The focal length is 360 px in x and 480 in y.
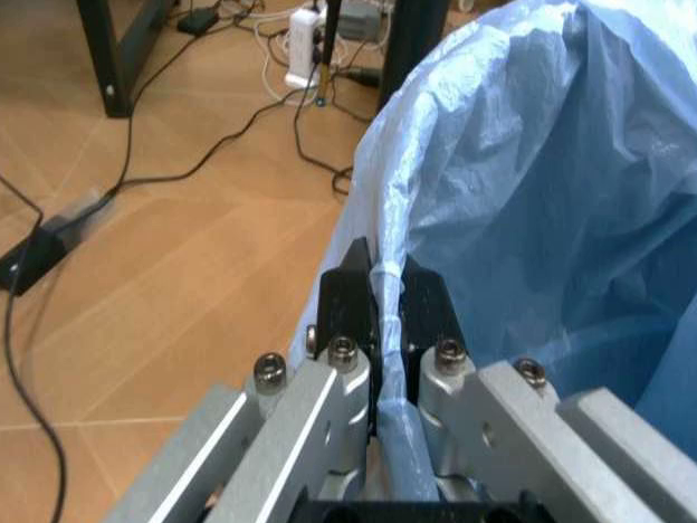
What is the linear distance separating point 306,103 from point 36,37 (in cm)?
88.0

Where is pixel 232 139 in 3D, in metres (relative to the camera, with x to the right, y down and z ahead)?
(-0.297, -0.236, 0.925)

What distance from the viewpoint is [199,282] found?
65.1 cm

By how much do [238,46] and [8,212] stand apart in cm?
80.5

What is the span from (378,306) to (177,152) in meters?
0.900

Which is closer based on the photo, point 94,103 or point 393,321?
point 393,321

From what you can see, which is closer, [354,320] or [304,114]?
[354,320]

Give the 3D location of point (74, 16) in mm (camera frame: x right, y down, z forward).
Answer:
(-967, -648, 1253)

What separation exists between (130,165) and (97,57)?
210 millimetres

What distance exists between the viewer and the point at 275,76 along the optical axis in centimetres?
116.0

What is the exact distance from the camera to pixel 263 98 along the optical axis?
1.067 metres

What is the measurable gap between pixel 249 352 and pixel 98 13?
685mm

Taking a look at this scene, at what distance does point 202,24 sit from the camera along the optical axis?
1293mm

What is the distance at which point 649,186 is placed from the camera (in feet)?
0.474

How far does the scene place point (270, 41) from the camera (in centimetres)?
131.4

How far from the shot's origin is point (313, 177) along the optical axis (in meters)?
0.873

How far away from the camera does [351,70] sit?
4.001ft

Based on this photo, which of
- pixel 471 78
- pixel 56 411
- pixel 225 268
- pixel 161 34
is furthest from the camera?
pixel 161 34

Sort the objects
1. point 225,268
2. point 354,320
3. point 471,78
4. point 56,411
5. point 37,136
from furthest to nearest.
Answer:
point 37,136, point 225,268, point 56,411, point 471,78, point 354,320

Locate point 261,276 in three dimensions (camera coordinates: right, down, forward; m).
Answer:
(-0.162, 0.021, 0.676)

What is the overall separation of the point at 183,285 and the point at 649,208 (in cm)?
65.0

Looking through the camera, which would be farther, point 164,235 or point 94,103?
point 94,103

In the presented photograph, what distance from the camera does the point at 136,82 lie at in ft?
3.395
